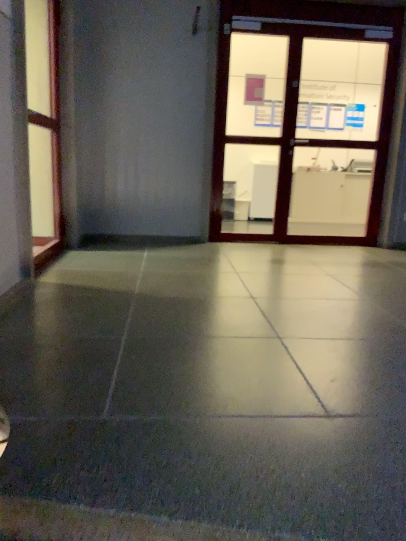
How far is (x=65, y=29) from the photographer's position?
3.73m

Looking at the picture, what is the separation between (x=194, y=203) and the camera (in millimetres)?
4645

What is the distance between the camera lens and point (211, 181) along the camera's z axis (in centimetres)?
457

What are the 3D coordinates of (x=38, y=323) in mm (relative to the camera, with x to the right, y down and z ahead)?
(-789, 283, 2176)

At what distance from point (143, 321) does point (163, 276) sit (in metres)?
0.97

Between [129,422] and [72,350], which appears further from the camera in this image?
[72,350]

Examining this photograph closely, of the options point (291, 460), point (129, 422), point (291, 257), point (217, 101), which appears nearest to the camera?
point (291, 460)

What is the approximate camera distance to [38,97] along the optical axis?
3930 mm

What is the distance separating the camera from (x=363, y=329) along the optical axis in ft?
7.44

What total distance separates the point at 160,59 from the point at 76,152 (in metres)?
1.20

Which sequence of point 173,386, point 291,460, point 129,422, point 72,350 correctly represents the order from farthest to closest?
point 72,350 → point 173,386 → point 129,422 → point 291,460

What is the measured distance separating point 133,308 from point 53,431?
1176 millimetres

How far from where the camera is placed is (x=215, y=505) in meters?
1.06

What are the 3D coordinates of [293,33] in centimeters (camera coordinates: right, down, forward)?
(90, -227, 445)

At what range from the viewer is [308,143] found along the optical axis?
15.4 ft

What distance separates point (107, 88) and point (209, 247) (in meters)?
1.82

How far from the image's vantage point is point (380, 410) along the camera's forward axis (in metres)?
1.51

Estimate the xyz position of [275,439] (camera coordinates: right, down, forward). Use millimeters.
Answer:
(212, 509, 1317)

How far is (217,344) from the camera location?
203cm

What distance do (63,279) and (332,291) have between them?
1.79 metres

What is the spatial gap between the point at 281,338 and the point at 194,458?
1006 millimetres

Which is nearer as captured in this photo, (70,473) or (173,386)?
(70,473)

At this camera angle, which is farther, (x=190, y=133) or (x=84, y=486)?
(x=190, y=133)
